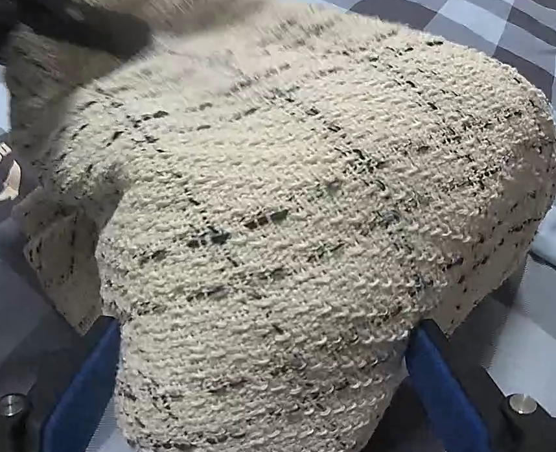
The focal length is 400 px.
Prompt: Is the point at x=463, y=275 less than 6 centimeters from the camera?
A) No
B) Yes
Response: A

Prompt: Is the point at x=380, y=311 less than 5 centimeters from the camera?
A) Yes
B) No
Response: B

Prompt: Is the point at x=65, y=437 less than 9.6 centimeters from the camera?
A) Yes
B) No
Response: A

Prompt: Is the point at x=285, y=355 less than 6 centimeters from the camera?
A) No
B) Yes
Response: A

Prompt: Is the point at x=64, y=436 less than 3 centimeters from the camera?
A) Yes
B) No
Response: B

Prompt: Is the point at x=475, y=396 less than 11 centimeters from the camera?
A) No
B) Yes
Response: B

